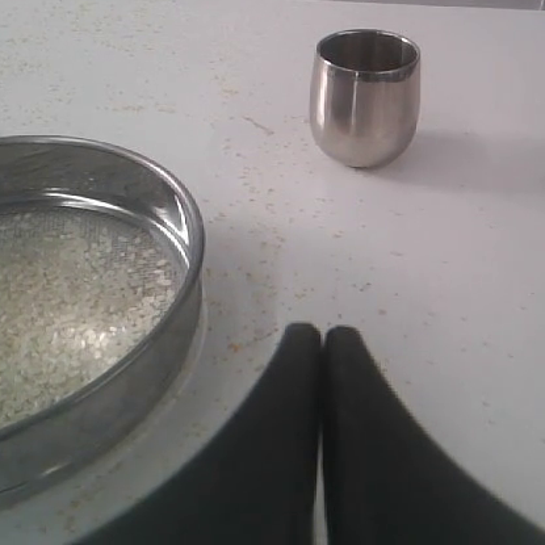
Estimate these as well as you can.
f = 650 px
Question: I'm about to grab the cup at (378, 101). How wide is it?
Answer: about 2.8 in

